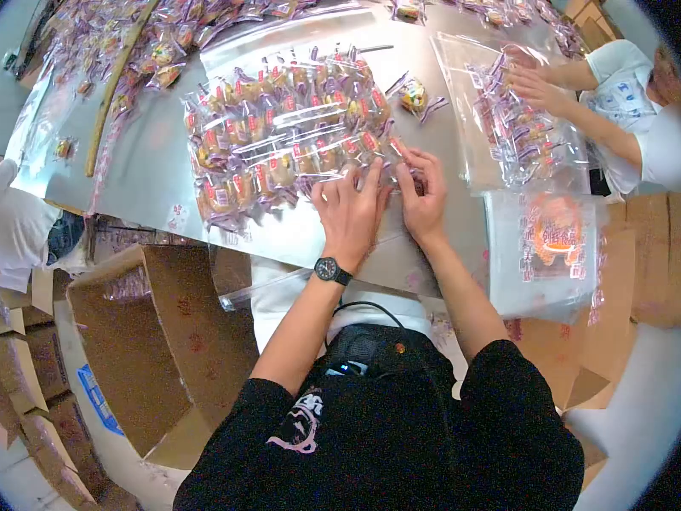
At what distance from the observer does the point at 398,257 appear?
42.1cm

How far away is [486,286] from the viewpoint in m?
0.430

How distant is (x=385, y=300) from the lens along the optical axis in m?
0.517

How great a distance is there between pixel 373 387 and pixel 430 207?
29.7 centimetres

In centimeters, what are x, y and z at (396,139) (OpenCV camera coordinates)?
(8.6, -17.1, 35.7)

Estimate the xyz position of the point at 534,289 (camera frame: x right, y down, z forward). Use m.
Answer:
(0.401, 0.069, 0.427)

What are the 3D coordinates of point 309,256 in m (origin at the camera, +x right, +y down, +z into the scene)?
(-0.054, 0.001, 0.451)

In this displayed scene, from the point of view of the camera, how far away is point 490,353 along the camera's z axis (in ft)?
1.023

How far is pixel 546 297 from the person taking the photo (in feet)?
1.422

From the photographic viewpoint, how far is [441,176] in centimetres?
35.7

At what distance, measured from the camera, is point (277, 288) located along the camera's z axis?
522 millimetres

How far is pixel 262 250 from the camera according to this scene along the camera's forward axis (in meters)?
0.423

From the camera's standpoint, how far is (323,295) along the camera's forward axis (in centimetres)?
35.9
